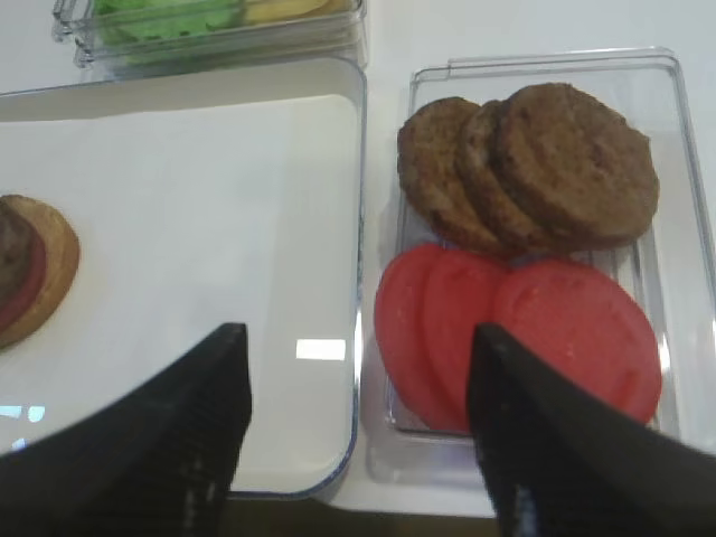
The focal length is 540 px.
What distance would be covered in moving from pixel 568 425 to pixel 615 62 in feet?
0.85

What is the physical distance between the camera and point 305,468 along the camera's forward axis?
0.854 ft

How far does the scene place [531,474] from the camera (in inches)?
3.33

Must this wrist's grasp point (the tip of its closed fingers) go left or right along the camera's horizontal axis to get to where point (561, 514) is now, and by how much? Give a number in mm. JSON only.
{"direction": "right", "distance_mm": 27}

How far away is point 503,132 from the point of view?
0.841 feet

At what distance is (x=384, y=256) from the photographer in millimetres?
308

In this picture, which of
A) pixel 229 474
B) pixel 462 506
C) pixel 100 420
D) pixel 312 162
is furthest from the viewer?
pixel 312 162

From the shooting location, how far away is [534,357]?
0.331ft

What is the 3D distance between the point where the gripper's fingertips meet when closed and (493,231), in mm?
153

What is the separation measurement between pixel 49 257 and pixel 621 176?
0.32 meters

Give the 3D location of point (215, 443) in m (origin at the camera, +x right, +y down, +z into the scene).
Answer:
(-0.026, 0.035, 0.099)

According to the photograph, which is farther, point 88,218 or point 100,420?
point 88,218

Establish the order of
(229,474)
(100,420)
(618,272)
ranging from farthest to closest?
(618,272) > (229,474) > (100,420)

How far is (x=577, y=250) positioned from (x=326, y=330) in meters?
0.13

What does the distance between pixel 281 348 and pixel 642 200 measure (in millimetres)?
196

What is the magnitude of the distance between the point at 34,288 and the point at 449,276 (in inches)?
9.23

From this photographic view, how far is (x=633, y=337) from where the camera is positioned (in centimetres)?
25.6

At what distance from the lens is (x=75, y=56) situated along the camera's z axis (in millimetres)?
365

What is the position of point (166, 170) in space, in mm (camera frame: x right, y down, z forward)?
(-128, -53, 361)

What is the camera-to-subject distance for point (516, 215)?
25.2 cm

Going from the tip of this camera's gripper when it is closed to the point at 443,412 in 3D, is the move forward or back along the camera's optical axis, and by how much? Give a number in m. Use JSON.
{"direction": "forward", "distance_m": 0.099}

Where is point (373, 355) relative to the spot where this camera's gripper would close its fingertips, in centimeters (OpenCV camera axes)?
(0.7, 2.9, 16.2)

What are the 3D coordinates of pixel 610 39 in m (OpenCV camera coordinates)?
(0.155, -0.132, 0.344)

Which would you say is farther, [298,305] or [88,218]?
[88,218]

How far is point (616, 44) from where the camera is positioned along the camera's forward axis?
1.120ft

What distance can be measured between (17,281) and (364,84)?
0.23m
